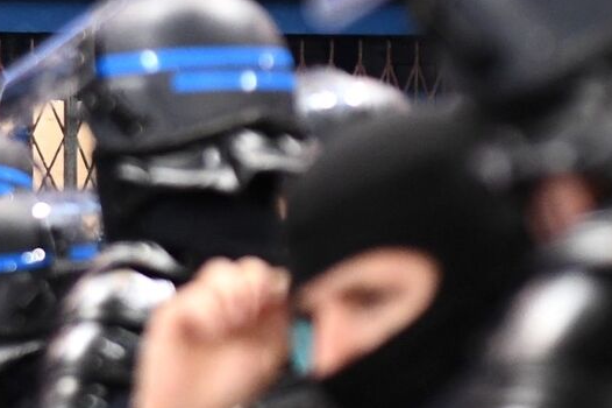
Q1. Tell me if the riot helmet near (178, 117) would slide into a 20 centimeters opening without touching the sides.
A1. Nope.

